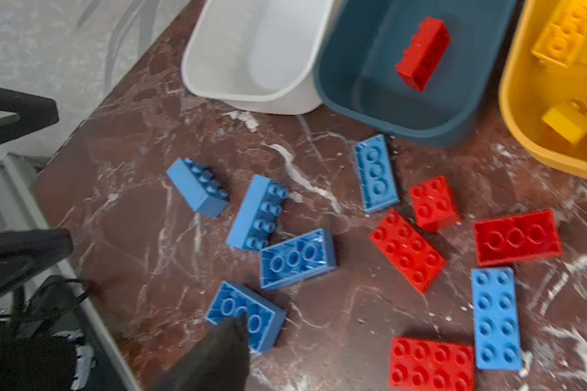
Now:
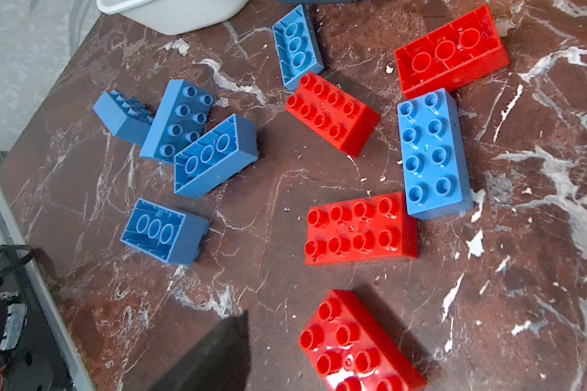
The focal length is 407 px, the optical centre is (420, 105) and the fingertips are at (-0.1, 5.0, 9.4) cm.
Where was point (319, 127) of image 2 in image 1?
[401, 265]
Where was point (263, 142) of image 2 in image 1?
[339, 251]
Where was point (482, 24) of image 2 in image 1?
[547, 224]
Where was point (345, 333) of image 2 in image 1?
out of view
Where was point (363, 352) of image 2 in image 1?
out of view
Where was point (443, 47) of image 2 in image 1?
[513, 233]
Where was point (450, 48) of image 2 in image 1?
[519, 236]
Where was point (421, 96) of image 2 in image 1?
[492, 269]
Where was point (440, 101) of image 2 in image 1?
[508, 279]
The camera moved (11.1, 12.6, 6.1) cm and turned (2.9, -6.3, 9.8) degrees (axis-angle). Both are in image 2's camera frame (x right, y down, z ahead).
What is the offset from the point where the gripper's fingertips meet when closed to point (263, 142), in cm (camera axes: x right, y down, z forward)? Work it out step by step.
In image 1: (339, 251)
Lens distortion: small
With the camera's turn undone = (339, 251) rotated by (-2.9, 6.3, -9.8) degrees = (411, 281)
Disparity in x = 411 - 263 = 148 px
Pixels from centre = 411 - 420 = -9 px
Depth = (focal length * move right - pixels from centre * move ahead) / disparity = (407 * 11.1 - (-9) * 6.1) / 148 = (4517.7 - (-54.9)) / 148 = 4572.6 / 148 = 30.9 cm
Right of the camera = (x - centre x) * depth / focal length = (263 - 420) * 30.9 / 407 = -11.9 cm
Down from the camera = (y - centre y) * depth / focal length = (142 - 105) * 30.9 / 407 = 2.8 cm
From the fingertips = (right, down, depth) - fingertips = (-11.9, 2.8, 30.9) - (-0.1, 5.0, 9.4) = (-11.8, -2.2, 21.5) cm
Would the fingertips close on that exact spot? no
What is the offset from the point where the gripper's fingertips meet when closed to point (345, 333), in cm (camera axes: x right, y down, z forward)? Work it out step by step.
In image 1: out of view, so can't triangulate
Estimated depth ~ 20.8 cm
Right of the camera ~ -3.8 cm
Down from the camera ~ 10.9 cm
From the fingertips = (right, down, depth) - fingertips = (-3.8, 10.9, 20.8) - (-0.1, 5.0, 9.4) = (-3.7, 5.9, 11.4) cm
Would the fingertips close on that exact spot? no
